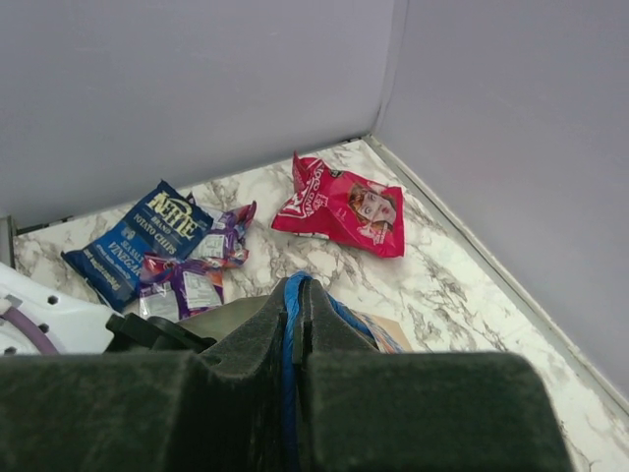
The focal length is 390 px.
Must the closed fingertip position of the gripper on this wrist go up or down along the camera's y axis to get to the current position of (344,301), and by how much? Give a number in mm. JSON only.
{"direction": "down", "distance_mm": 83}

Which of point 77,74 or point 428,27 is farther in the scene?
point 428,27

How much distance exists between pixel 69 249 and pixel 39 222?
117 millimetres

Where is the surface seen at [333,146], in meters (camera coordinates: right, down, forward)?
(0.040, -0.210, 0.887)

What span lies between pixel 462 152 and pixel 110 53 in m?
0.589

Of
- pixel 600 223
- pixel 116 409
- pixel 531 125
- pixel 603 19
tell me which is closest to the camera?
pixel 116 409

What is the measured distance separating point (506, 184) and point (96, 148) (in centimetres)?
68.5

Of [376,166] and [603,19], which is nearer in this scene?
[603,19]

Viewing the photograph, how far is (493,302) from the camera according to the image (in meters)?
0.638

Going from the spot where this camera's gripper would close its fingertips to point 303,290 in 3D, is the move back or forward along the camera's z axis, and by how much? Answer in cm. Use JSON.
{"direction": "back", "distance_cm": 2.3}

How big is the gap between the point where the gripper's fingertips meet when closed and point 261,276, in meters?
0.492

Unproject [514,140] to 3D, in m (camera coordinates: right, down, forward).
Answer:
(0.306, -0.151, 0.593)

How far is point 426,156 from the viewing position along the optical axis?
783 mm

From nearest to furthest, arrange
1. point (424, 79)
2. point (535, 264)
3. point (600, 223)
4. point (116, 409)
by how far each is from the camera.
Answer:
point (116, 409) < point (600, 223) < point (535, 264) < point (424, 79)

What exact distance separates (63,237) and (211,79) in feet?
1.209

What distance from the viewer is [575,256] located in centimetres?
56.2

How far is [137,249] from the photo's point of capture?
24.38 inches

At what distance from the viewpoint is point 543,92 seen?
530 mm

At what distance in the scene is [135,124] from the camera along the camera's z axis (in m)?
0.647

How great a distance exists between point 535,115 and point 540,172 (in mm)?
83

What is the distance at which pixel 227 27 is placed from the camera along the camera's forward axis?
1.977 ft

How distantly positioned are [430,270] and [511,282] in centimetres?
14.1

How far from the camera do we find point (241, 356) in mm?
76

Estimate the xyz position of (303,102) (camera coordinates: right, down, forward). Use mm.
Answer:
(-26, -270, 774)

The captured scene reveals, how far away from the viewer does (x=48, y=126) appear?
585 millimetres

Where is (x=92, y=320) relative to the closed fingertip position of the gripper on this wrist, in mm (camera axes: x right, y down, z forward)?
(-136, 34, 97)
